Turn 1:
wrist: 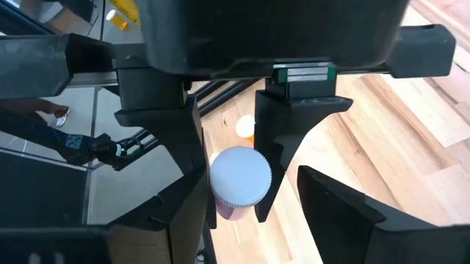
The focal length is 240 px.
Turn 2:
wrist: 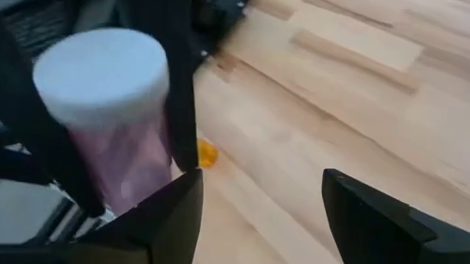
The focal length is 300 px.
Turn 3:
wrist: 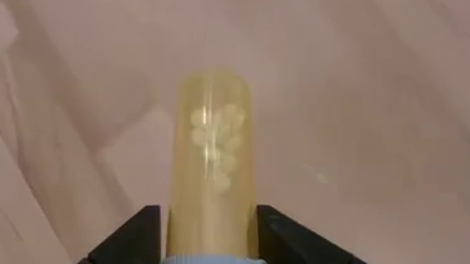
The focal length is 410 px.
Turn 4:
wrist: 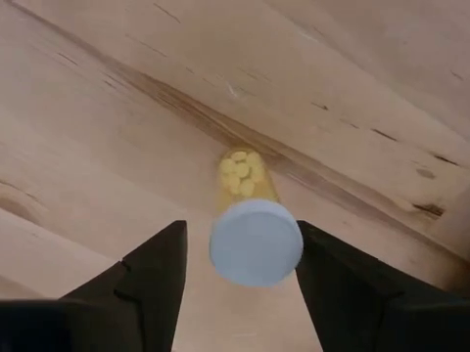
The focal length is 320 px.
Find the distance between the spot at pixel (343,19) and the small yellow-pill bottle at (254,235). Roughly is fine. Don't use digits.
nine centimetres

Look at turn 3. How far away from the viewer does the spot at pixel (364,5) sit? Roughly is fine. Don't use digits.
sixteen centimetres

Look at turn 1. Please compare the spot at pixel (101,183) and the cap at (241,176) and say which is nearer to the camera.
the cap at (241,176)

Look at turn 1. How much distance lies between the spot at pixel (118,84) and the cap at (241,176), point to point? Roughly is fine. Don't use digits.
six centimetres

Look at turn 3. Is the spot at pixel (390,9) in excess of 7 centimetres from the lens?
yes

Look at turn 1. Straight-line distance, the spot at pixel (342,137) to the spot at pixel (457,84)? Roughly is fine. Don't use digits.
eighteen centimetres

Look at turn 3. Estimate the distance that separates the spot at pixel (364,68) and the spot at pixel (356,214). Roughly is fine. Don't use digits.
six centimetres

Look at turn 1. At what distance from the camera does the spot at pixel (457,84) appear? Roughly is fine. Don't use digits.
thirty-six centimetres

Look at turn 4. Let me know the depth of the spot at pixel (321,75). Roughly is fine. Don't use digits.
thirteen centimetres

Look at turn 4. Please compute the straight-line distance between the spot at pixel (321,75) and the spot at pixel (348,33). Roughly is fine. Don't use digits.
two centimetres

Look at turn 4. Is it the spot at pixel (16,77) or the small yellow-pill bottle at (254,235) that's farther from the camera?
the spot at pixel (16,77)

